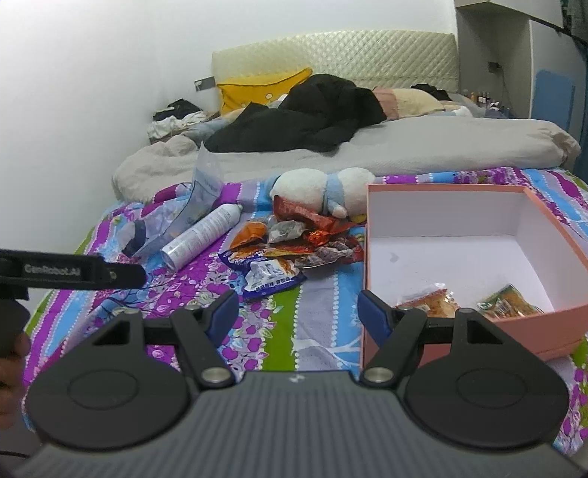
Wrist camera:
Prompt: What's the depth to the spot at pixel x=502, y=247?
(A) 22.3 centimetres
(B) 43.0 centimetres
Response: B

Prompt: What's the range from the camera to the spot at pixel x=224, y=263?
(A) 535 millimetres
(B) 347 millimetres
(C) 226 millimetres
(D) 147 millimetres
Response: A

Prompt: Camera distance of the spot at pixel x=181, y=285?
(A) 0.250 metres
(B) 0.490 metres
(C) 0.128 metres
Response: B

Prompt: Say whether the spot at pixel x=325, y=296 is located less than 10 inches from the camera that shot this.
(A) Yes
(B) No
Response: B

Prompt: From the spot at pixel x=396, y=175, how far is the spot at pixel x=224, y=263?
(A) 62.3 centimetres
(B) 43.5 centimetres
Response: B

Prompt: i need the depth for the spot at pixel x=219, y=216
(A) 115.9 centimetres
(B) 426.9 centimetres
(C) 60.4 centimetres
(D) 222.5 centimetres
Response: C

